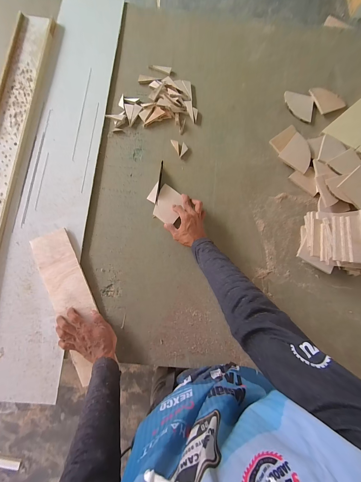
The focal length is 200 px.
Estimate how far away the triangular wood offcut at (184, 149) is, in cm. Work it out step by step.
Edge pixels: (184, 142), (181, 158)
Actual size ≈ 5.4 cm
Size in pixels = √((184 − 181)² + (158 − 142)²) = 16 px
Depth = focal length × actual size / size in pixels = 200 × 5.4 / 16 = 67.5 cm
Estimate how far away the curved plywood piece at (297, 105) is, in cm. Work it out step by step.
Edge pixels: (285, 91), (310, 123)
Actual size ≈ 13.9 cm
Size in pixels = √((310 − 285)² + (123 − 91)²) = 41 px
Depth = focal length × actual size / size in pixels = 200 × 13.9 / 41 = 67.8 cm
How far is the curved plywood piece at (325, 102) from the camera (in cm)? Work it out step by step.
Edge pixels: (317, 87), (331, 112)
Actual size ≈ 9.9 cm
Size in pixels = √((331 − 317)² + (112 − 87)²) = 29 px
Depth = focal length × actual size / size in pixels = 200 × 9.9 / 29 = 68.3 cm
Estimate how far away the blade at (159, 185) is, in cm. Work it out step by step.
Edge pixels: (162, 160), (156, 204)
Actual size ≈ 14.0 cm
Size in pixels = √((162 − 156)² + (204 − 160)²) = 44 px
Depth = focal length × actual size / size in pixels = 200 × 14.0 / 44 = 63.6 cm
